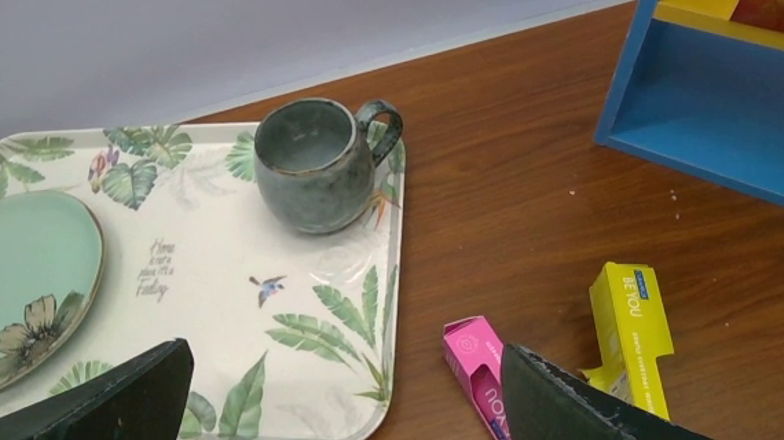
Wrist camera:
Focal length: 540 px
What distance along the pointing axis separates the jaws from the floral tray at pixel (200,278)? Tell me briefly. 22 centimetres from the fingertips.
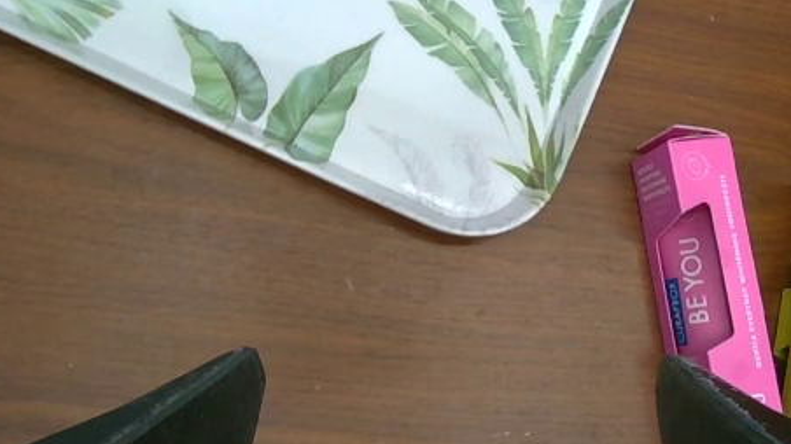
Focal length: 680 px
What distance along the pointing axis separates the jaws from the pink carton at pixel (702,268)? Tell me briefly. 12 centimetres from the fingertips.
